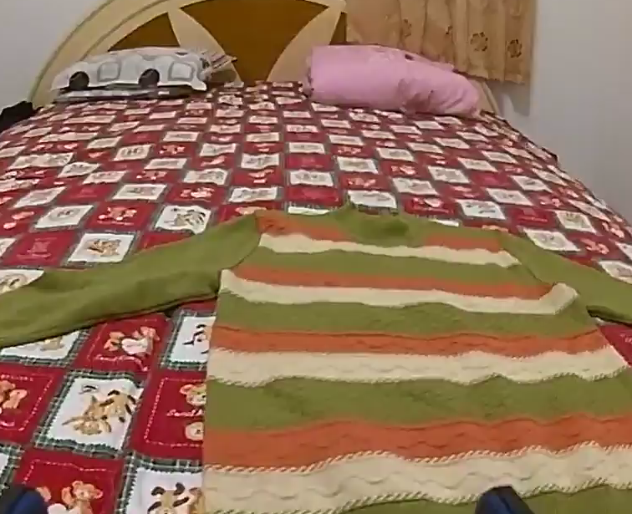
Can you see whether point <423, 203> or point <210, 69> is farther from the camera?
Point <210, 69>.

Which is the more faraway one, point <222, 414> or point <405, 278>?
Point <405, 278>.

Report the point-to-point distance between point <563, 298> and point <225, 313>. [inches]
15.0 in.

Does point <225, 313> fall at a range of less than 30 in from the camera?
Yes.

